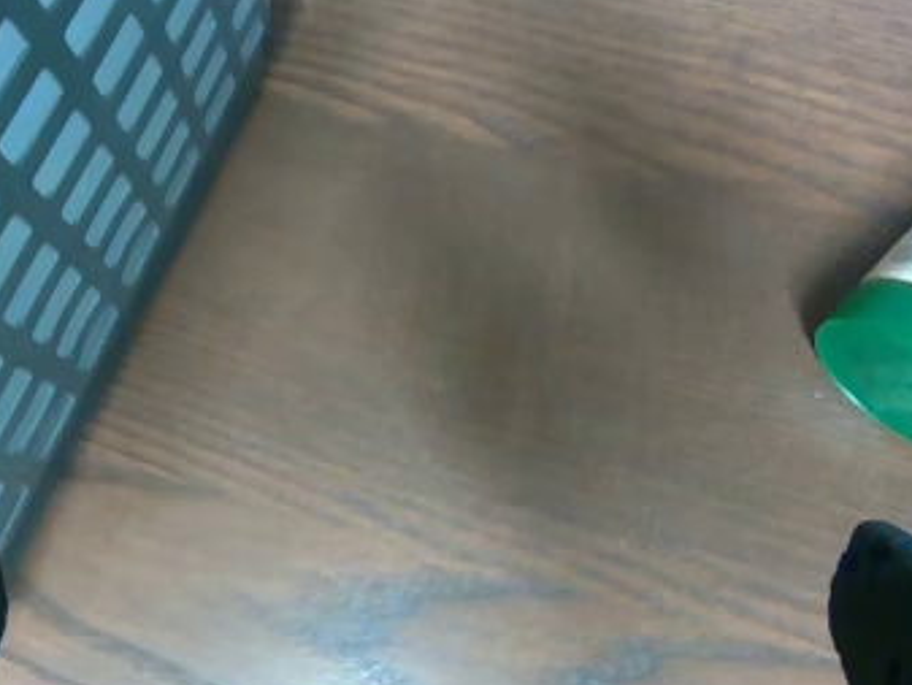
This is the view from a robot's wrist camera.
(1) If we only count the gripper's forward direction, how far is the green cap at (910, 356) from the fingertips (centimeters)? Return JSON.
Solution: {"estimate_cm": 18.6}
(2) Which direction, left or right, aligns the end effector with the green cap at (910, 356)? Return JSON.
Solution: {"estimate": "right"}
